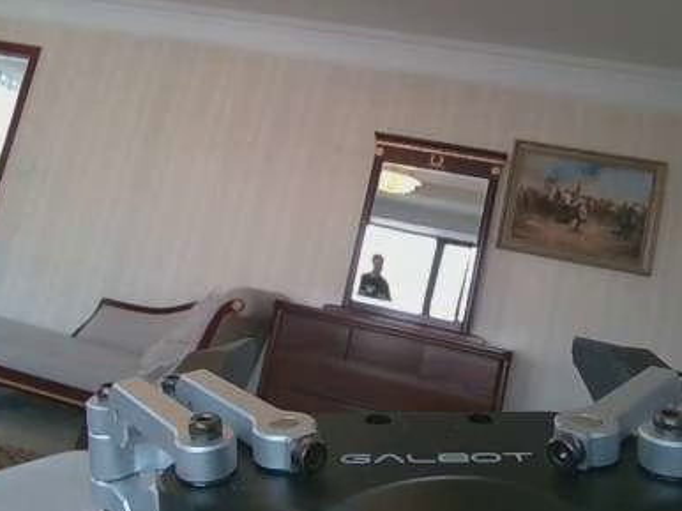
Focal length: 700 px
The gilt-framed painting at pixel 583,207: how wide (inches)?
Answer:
Maybe 31.0 in.
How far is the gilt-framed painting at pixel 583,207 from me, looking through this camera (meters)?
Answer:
Roughly 3.633 m from the viewpoint.
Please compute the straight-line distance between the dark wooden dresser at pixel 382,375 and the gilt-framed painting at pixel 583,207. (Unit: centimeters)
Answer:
Somewhere around 137.0 cm.
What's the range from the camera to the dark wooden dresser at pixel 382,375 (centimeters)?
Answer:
It's about 320.4 cm away.
